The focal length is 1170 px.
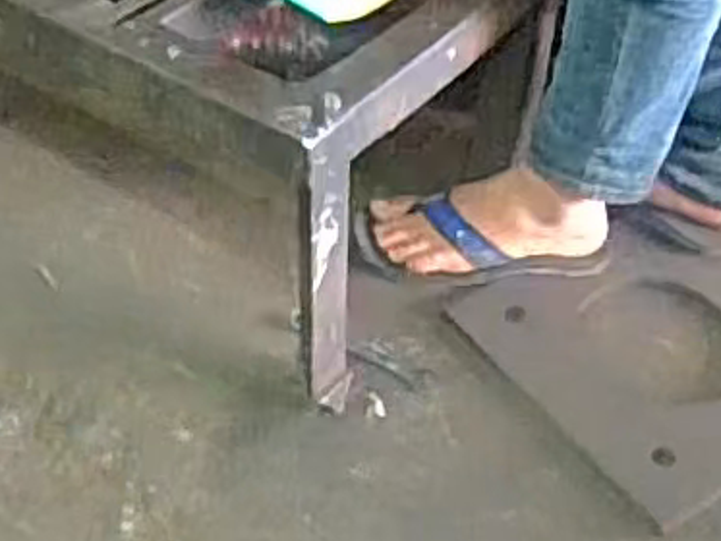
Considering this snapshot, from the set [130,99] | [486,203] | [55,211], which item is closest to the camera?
[130,99]

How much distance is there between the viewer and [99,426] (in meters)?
1.07

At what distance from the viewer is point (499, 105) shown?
1.18 m

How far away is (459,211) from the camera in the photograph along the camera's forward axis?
118.0cm

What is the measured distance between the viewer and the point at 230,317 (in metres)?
1.16

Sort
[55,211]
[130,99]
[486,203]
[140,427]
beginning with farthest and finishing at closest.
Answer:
[55,211] > [486,203] > [140,427] > [130,99]

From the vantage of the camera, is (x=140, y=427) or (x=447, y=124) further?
(x=447, y=124)

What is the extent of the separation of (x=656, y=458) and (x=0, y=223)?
730 mm

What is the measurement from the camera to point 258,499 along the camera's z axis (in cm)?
101.1

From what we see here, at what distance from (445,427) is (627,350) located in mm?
208

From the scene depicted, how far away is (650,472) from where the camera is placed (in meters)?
1.03

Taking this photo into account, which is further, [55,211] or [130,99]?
[55,211]

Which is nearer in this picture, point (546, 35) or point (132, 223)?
point (546, 35)

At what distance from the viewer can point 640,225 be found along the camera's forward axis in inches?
48.19

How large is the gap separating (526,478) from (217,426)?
27.9 cm

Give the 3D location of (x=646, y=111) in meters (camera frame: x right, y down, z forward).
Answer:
(0.253, -0.141, 1.024)

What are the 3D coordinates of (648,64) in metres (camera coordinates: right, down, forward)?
(0.243, -0.174, 0.974)

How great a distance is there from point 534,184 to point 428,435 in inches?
10.81

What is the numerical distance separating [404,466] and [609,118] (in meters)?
0.36

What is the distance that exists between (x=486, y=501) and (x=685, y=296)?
12.94 inches

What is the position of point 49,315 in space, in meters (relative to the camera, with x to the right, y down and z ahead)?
(-0.312, 0.045, 1.183)

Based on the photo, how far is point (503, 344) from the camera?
1134 mm

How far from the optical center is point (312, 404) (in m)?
1.07
